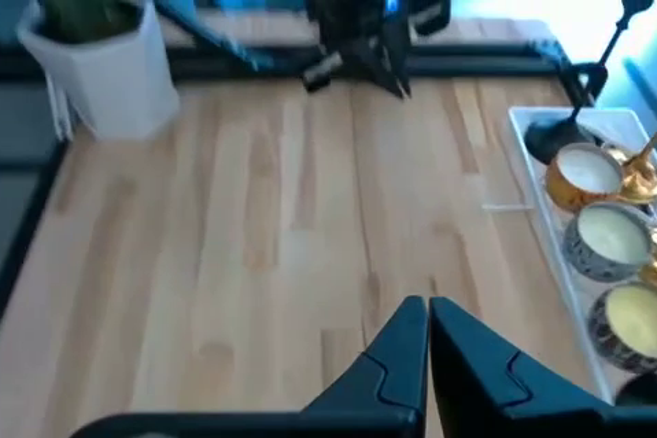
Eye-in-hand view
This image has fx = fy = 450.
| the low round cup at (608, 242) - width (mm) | 65 |
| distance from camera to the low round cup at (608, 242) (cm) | 34.0 |
